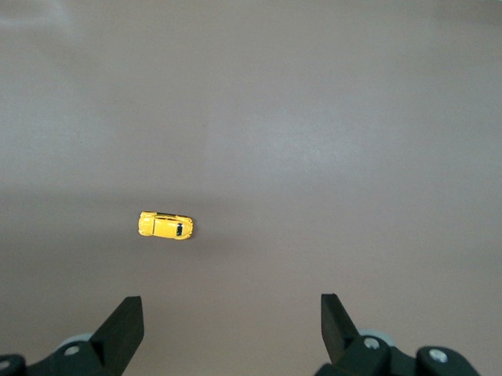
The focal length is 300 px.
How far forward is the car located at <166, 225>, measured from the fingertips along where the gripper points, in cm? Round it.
41 centimeters in the pointing direction.
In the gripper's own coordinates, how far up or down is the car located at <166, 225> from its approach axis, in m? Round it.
It's 0.06 meters down.
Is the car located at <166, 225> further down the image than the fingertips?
No.
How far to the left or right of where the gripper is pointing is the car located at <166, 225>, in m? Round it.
Should be 0.15 meters to the left.
